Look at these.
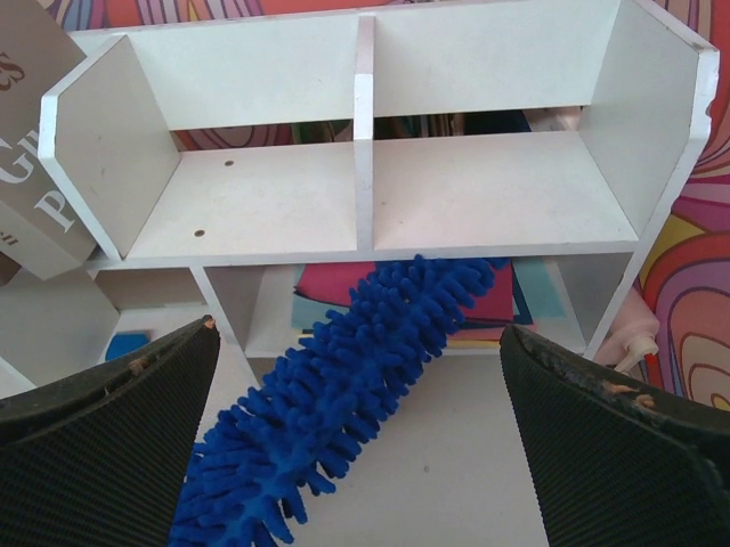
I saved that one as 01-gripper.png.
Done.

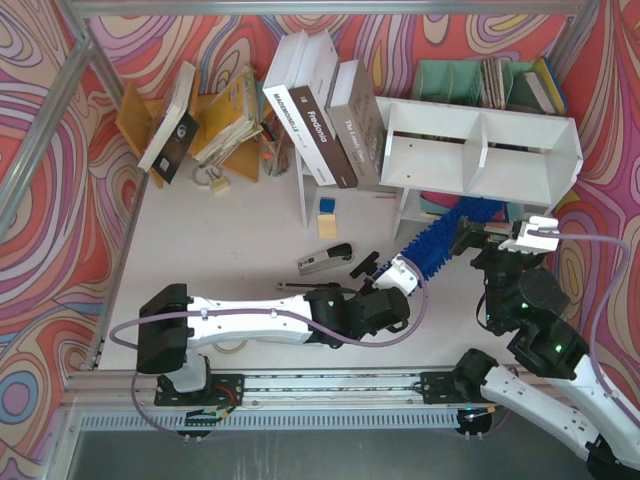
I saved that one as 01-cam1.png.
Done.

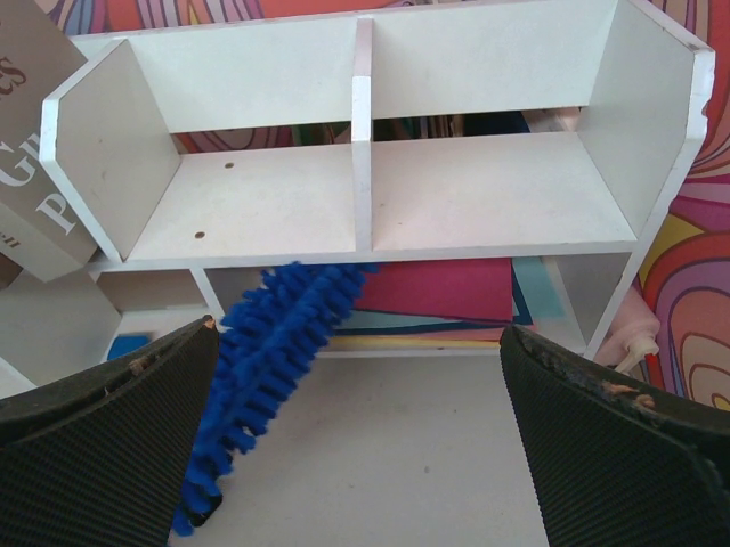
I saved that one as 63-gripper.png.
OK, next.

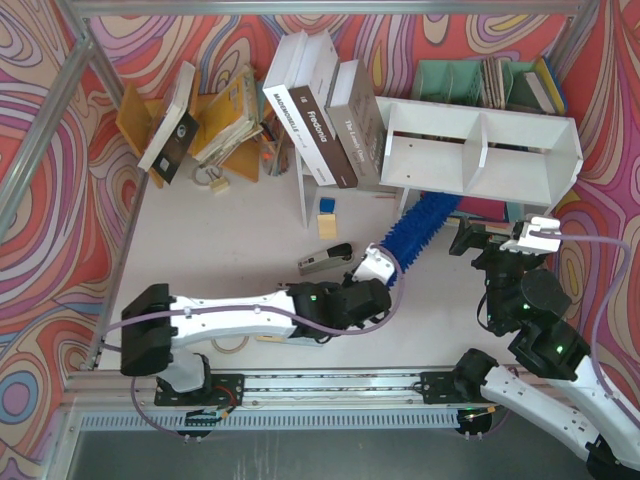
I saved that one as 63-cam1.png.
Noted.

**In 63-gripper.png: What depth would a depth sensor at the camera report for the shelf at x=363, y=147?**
~26.0 centimetres.

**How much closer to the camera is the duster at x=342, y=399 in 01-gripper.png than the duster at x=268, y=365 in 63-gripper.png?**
4.7 centimetres.

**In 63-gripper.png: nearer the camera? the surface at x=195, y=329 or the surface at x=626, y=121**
The surface at x=195, y=329.

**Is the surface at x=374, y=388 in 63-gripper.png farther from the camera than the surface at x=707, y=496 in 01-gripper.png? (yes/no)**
Yes.

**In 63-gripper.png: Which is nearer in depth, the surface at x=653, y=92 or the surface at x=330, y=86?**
The surface at x=653, y=92.

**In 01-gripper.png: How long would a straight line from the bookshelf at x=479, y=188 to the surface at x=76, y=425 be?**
~32.8 centimetres.

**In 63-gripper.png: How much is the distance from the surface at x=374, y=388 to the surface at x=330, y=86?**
~32.7 centimetres.

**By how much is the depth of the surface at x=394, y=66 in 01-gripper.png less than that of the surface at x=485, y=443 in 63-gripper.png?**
11.4 centimetres.

